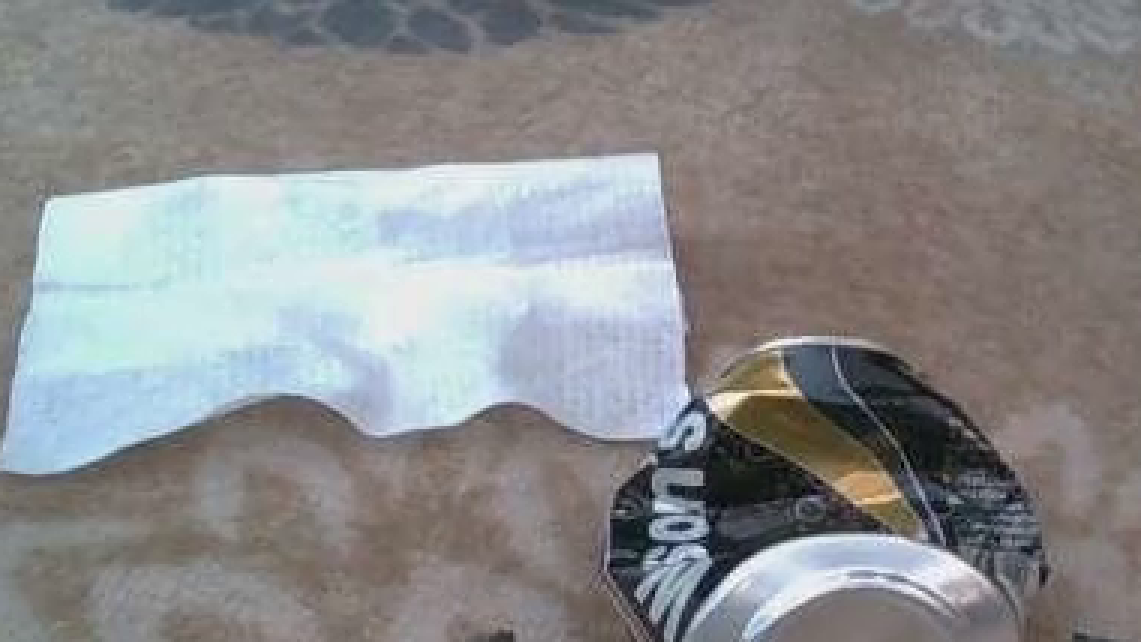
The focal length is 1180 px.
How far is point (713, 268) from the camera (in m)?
0.395
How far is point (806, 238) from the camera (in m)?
0.416
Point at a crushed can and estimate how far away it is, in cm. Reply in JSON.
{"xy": [821, 547], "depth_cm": 21.9}
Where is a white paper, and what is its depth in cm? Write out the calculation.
Pixel: (358, 301)
Edge pixels: (20, 331), (680, 292)
Size in the image = √((680 - 20)² + (331 - 292)²) = 661 px
Real size ≈ 18.4 cm
Distance = focal length · real size / size in the image = 1180 · 18.4 / 661 = 32.8 cm
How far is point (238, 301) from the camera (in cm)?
33.4
